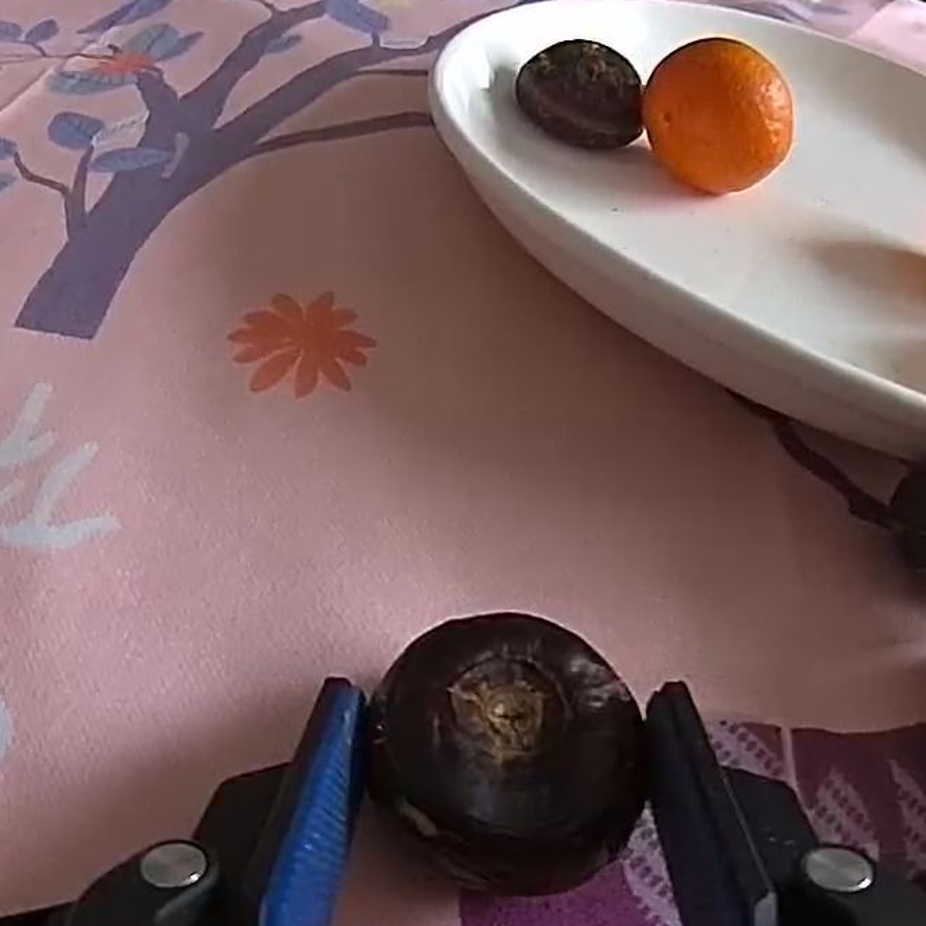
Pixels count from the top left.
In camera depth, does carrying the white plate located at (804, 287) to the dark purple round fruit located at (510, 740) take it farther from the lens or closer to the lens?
Closer
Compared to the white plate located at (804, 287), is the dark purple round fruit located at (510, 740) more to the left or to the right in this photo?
Left
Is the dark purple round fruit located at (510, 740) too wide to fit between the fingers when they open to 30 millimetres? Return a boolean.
True
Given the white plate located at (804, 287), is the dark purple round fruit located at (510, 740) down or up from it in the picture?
Down
